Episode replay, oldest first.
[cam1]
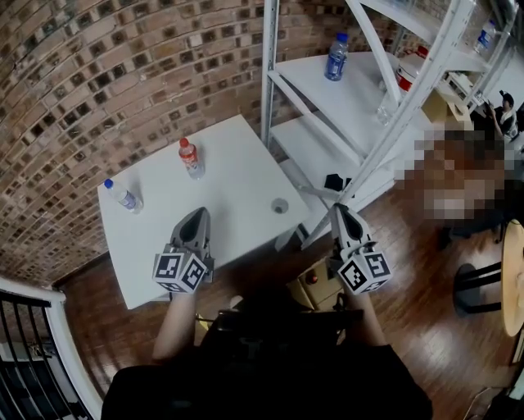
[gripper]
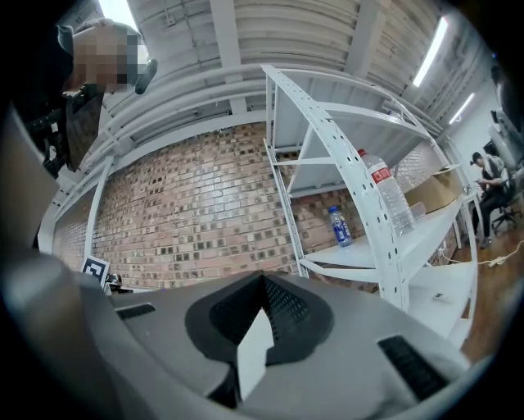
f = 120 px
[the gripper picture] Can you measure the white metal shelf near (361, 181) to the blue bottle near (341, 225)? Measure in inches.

around 17.3 in

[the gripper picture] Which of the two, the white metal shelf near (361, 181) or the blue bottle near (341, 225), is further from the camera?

the blue bottle

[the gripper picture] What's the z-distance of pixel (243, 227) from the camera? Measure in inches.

around 31.7 in

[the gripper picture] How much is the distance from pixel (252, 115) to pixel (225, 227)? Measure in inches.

around 50.7 in

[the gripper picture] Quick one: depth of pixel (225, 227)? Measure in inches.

around 31.9 in

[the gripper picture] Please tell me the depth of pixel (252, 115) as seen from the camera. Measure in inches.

around 49.3 in

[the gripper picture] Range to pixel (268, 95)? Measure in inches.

around 23.3 in

